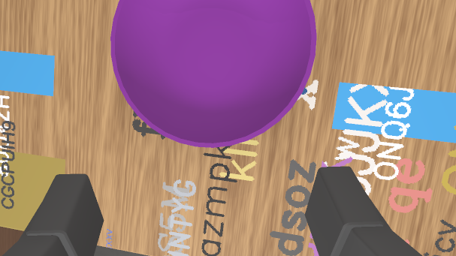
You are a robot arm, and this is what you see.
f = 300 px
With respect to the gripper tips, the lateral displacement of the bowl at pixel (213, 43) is 1.0 cm to the right.
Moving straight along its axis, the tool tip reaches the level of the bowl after 13.1 cm.
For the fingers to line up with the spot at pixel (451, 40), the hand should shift 15.8 cm to the right.
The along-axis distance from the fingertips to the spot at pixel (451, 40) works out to 11.0 cm.
